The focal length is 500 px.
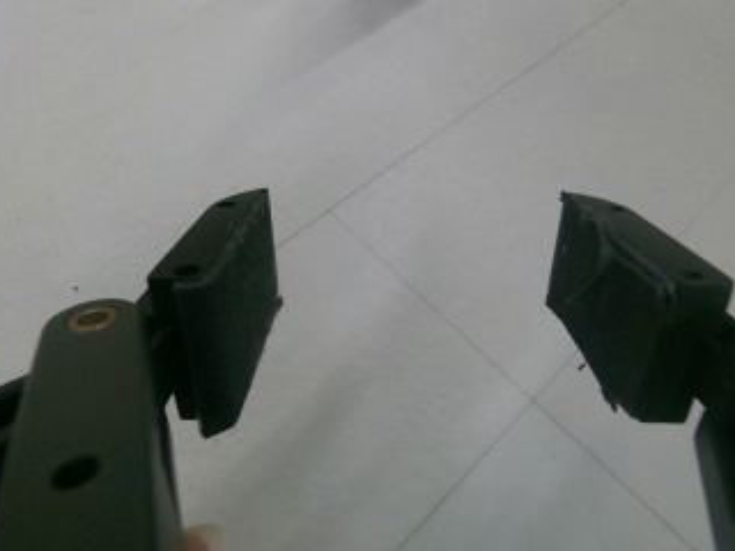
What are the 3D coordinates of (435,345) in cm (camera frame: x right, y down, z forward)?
(2.1, 2.1, 15.1)

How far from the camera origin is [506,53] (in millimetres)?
219

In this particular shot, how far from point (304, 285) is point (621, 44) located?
187mm

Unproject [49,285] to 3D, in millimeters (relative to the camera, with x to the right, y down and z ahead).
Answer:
(-101, 3, 159)

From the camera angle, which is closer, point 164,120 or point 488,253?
point 488,253

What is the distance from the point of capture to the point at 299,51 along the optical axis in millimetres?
217

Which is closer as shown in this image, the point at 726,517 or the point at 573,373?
the point at 726,517

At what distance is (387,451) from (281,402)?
0.107ft

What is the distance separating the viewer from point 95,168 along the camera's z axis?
0.183 metres

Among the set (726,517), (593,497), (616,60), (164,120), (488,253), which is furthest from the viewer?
(616,60)

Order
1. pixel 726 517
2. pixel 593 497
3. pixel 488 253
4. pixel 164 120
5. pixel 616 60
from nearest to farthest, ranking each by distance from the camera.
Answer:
pixel 726 517
pixel 593 497
pixel 488 253
pixel 164 120
pixel 616 60

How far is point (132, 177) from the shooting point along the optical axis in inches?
7.13

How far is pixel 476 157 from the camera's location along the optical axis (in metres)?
0.189

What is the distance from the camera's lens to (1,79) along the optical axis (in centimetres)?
20.5

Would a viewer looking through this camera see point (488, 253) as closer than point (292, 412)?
No

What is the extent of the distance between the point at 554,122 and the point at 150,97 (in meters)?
0.164

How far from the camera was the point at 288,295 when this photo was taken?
0.520 feet

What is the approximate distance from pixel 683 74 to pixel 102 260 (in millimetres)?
247

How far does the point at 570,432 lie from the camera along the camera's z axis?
13.9cm

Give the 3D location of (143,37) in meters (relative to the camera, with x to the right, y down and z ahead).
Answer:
(-0.099, -0.105, 0.220)

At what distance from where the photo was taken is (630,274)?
8.3 cm

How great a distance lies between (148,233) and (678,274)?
15.5 centimetres

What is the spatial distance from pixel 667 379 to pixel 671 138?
15.4cm
